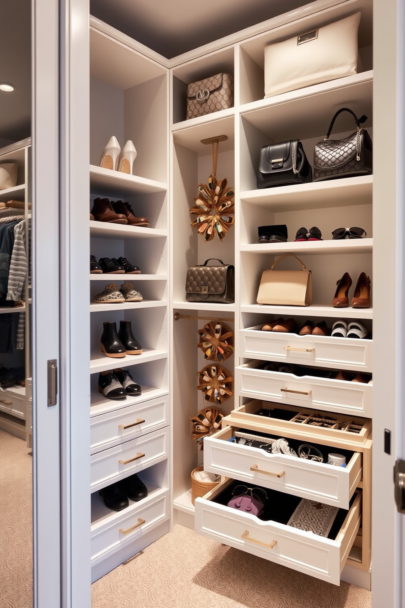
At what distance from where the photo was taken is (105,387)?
2088 mm

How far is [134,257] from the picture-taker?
2.44 metres

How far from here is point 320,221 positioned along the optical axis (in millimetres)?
2264

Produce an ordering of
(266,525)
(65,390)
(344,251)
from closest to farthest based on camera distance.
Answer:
1. (65,390)
2. (266,525)
3. (344,251)

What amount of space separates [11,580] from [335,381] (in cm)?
135

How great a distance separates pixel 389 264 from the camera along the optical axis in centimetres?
90

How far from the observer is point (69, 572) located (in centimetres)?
133

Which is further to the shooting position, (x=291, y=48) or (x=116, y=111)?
(x=116, y=111)

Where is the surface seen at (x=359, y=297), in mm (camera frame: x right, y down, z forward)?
(723, -31, 1902)

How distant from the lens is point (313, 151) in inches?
91.0

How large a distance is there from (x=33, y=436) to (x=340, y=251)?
1520 mm

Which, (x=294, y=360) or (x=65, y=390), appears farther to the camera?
(x=294, y=360)

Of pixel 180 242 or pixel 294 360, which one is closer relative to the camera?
pixel 294 360

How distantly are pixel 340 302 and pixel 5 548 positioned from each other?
155cm

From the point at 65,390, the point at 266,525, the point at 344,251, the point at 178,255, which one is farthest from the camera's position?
the point at 178,255

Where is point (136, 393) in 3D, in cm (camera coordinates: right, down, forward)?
(-34, 46, 212)

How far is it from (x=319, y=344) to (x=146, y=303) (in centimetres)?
90

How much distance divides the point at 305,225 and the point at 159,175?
87 centimetres

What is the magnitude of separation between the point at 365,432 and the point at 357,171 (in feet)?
3.54

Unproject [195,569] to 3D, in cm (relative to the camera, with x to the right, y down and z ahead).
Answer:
(-3, 124, 193)

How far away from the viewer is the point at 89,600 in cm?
139

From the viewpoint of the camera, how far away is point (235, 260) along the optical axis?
6.86 ft

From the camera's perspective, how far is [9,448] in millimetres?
1241
